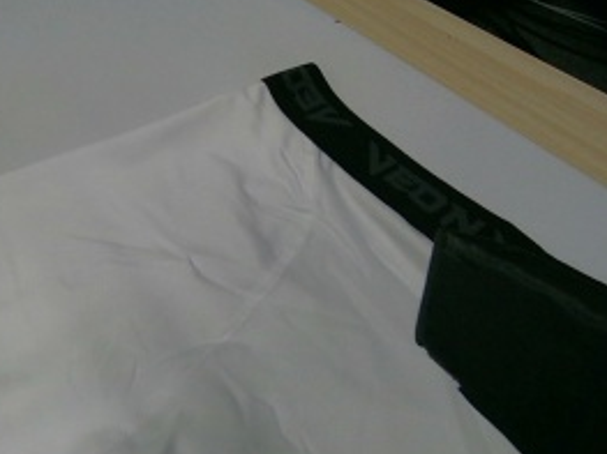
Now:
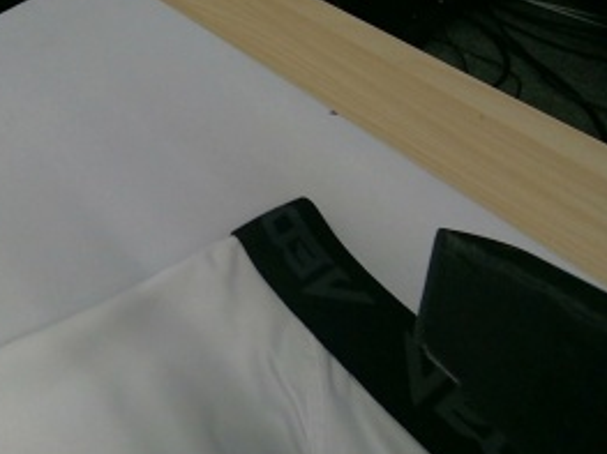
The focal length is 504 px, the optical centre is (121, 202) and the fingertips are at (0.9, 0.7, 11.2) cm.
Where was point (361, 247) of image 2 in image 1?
[348, 98]
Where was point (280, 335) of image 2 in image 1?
[289, 140]
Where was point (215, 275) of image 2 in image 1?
[249, 103]
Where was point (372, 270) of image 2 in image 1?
[354, 110]
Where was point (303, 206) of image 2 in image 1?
[311, 68]
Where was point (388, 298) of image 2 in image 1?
[363, 125]
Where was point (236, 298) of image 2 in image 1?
[261, 118]
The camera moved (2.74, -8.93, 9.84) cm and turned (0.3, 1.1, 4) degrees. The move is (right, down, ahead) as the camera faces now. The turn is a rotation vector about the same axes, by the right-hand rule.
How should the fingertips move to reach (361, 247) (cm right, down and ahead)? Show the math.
Same point in image 1: (348, 98)
Lens distortion: small
Without the rotation = (348, 98) rotated by (-0.3, -1.1, -4) degrees = (329, 86)
Parallax in y = 86 - 247 = -161 px
Pixels from centre = 86 - 202 = -116 px
Depth = (focal length * move down - pixels from centre * move ahead) / parallax = (504 * (-8.93) - (-116) * 9.84) / (-161) = (-4500.72 - (-1141.44)) / (-161) = -3359.28 / (-161) = 20.9 cm
Right of the camera = (x - centre x) * depth / focal length = (361 - 121) * 20.9 / 504 = 10.0 cm
Down from the camera = (y - centre y) * depth / focal length = (247 - 202) * 20.9 / 504 = 1.9 cm
Offset = (right, down, depth) - fingertips = (10.0, 1.9, 20.9) - (0.9, 0.7, 11.2) = (9.1, 1.2, 9.7) cm
Is that point where the fingertips would close? no
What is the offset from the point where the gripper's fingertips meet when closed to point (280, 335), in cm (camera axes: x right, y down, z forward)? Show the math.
Same point in image 1: (289, 140)
Lens distortion: small
Without the rotation = (289, 140) rotated by (-0.3, -1.1, -4) degrees = (274, 132)
Parallax in y = 132 - 335 = -203 px
Pixels from centre = 132 - 202 = -70 px
Depth = (focal length * move down - pixels from centre * move ahead) / parallax = (504 * (-8.93) - (-70) * 9.84) / (-203) = (-4500.72 - (-688.8)) / (-203) = -3811.92 / (-203) = 18.8 cm
Right of the camera = (x - centre x) * depth / focal length = (280 - 121) * 18.8 / 504 = 5.9 cm
Down from the camera = (y - centre y) * depth / focal length = (335 - 202) * 18.8 / 504 = 5.0 cm
Offset = (right, down, depth) - fingertips = (5.9, 5.0, 18.8) - (0.9, 0.7, 11.2) = (5.0, 4.3, 7.6) cm
Is that point where the fingertips would close? no
